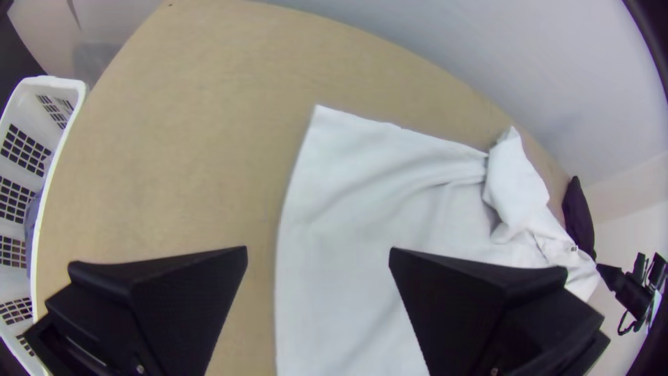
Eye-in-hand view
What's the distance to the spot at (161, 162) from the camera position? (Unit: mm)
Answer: 207 mm
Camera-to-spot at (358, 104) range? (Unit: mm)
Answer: 270 mm
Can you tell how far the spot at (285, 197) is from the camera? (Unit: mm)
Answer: 226 mm
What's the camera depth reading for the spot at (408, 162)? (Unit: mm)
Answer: 264 mm
